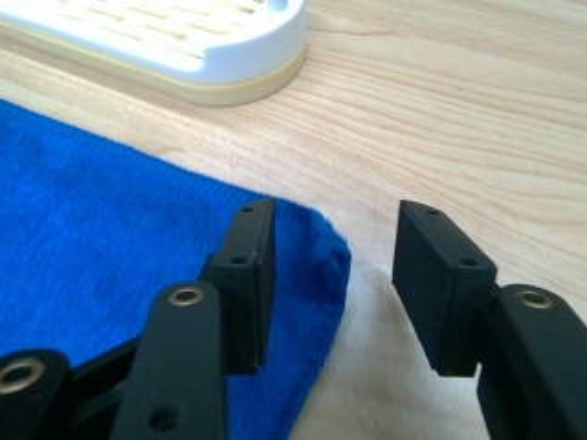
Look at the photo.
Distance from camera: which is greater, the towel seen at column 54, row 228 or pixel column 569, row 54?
pixel column 569, row 54

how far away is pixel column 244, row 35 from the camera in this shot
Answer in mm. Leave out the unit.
137

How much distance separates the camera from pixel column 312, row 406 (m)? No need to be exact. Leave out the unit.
0.10

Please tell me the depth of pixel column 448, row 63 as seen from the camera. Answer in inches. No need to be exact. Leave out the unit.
6

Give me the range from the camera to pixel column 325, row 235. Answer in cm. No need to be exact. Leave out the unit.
12

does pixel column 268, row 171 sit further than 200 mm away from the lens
No

